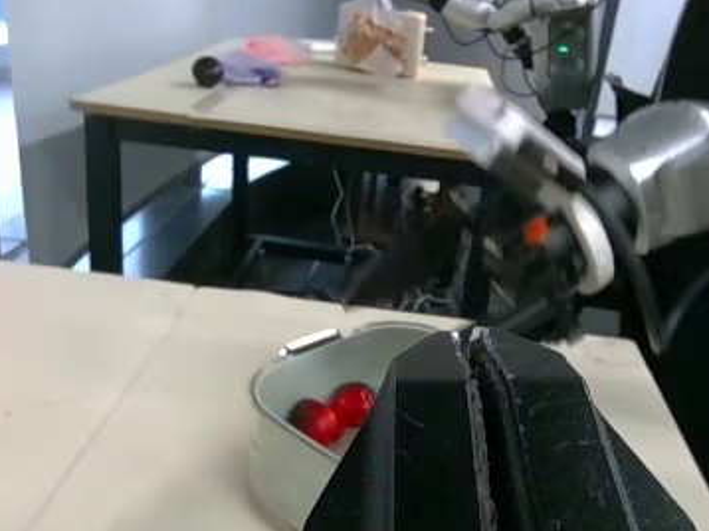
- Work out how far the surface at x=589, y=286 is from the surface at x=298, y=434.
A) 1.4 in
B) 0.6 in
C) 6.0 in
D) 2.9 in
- C) 6.0 in
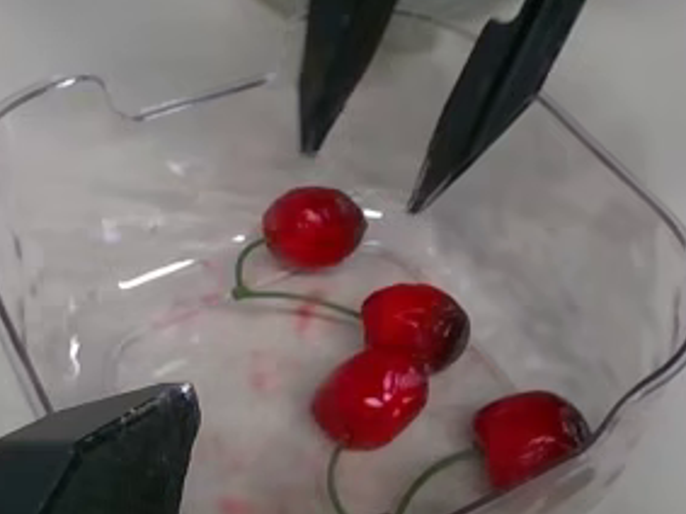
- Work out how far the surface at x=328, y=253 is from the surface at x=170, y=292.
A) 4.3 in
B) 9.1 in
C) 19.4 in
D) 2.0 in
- D) 2.0 in
